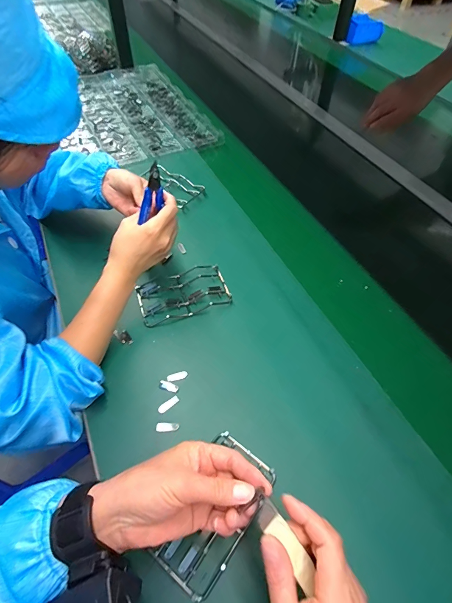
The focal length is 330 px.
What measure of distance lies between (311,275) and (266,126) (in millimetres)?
1908

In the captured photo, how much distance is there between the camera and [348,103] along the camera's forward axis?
1.503 metres

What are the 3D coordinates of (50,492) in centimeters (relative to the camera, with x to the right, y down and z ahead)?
(-15.1, 16.4, 28.3)

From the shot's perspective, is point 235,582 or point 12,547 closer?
point 12,547

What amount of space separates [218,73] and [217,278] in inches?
86.76

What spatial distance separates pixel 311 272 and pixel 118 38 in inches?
39.60

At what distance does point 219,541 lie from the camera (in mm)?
356

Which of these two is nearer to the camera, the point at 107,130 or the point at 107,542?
the point at 107,542

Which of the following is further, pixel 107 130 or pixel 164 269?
pixel 107 130

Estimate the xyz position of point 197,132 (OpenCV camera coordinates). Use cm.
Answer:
(-7.6, -45.0, 87.5)

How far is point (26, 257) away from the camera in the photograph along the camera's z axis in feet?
1.762

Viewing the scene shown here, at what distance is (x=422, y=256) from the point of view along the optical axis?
4.071ft

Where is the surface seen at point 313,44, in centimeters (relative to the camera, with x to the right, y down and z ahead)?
(44.5, -130.2, 166.9)

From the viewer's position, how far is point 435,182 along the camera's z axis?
1163mm

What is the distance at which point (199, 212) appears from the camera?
695mm

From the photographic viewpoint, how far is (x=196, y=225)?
0.668 meters

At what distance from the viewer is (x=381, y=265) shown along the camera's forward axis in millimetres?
1306

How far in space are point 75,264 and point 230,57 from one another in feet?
6.810

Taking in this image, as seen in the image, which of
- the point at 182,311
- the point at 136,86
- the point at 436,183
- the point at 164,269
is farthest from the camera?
the point at 436,183

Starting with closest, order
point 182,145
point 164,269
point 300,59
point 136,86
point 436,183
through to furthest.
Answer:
point 164,269
point 182,145
point 136,86
point 436,183
point 300,59

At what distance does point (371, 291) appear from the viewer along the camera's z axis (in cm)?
58.8

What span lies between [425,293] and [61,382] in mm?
1317

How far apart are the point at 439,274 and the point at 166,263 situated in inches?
43.53
